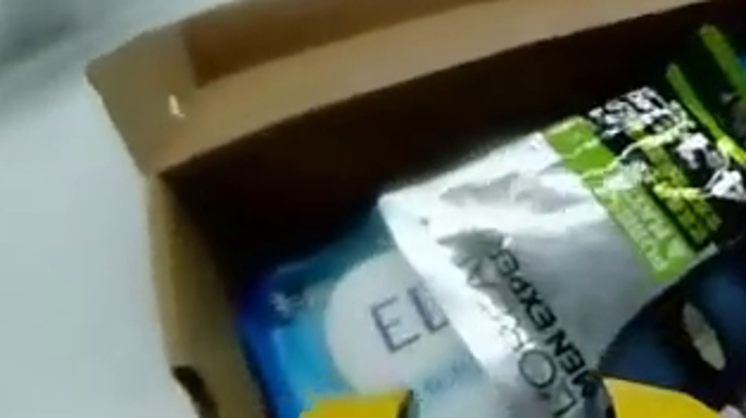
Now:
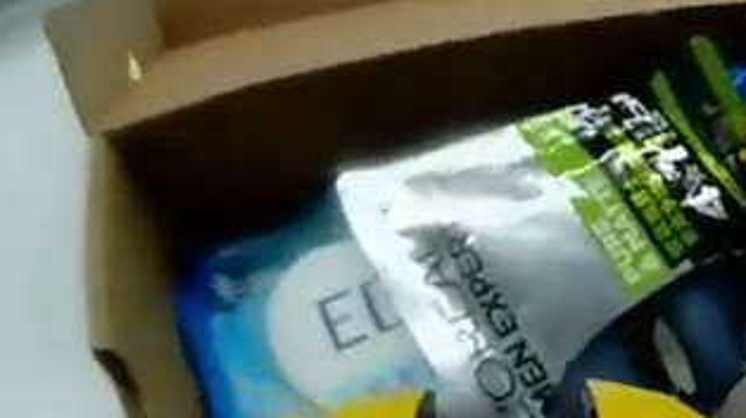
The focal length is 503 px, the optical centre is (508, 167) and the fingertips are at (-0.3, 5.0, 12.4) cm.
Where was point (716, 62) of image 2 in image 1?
[727, 51]
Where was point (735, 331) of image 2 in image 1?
out of view
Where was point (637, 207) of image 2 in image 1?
[661, 198]
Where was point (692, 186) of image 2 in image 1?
[713, 172]
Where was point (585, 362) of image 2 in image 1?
[618, 348]
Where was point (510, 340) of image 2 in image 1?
[550, 332]
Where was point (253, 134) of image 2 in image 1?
[298, 161]
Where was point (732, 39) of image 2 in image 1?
[742, 25]
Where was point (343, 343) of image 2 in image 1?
[396, 345]
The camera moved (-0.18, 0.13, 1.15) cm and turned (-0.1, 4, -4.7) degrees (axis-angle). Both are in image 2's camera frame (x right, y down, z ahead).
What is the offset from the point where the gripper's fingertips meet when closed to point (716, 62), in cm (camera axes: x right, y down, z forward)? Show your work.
Same point in image 1: (727, 51)
Lens distortion: too large to triangulate
Depth by eye ≈ 18.4 cm
Right of the camera ≈ 8.2 cm
Down from the camera ≈ -4.1 cm
From the fingertips = (right, down, depth) - fingertips = (8.2, -4.1, 18.4) - (-0.3, 5.0, 12.4) = (8.5, -9.1, 6.0) cm
Between the fingers? no
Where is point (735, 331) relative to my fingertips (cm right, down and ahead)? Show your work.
Same point in image 1: out of view, so can't triangulate
Depth by eye ≈ 14.6 cm
Right of the camera ≈ 7.4 cm
Down from the camera ≈ 5.4 cm
From the fingertips = (right, down, depth) - fingertips = (7.4, 5.4, 14.6) - (-0.3, 5.0, 12.4) = (7.7, 0.4, 2.2) cm
Between the fingers? no
